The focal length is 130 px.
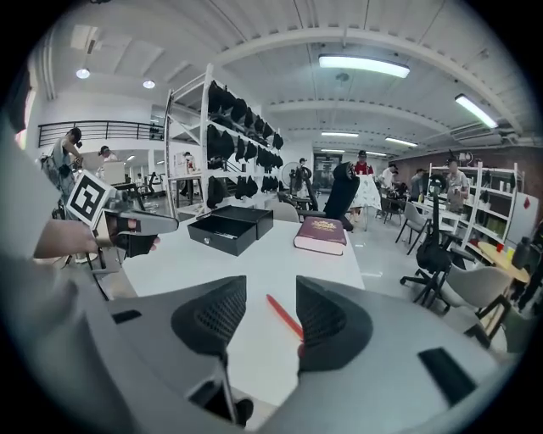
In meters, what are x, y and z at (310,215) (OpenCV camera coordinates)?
(0.290, 0.004, 0.893)

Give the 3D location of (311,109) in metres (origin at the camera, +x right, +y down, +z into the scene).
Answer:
(1.009, -2.581, 2.529)

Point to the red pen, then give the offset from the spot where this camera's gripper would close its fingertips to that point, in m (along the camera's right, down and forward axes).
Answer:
(284,316), offset (0.031, 0.117, 0.074)

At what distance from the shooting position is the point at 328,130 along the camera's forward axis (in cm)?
380.5

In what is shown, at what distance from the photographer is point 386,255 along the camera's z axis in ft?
4.809

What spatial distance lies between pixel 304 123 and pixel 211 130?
12.956ft

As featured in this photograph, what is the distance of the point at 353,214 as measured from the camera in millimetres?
2656

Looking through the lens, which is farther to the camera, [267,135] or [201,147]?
[267,135]

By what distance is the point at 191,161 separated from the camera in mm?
1094

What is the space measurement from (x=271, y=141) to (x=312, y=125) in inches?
99.10

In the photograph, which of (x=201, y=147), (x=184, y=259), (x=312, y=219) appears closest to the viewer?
(x=184, y=259)

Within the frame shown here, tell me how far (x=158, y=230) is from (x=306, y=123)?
473.0cm

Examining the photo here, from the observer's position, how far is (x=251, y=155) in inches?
55.52

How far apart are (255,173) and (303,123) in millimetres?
3327

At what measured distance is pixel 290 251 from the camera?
1.268 ft

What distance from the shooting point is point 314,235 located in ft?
1.283

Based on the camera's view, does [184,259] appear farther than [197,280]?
Yes

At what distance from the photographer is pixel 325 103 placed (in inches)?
89.89
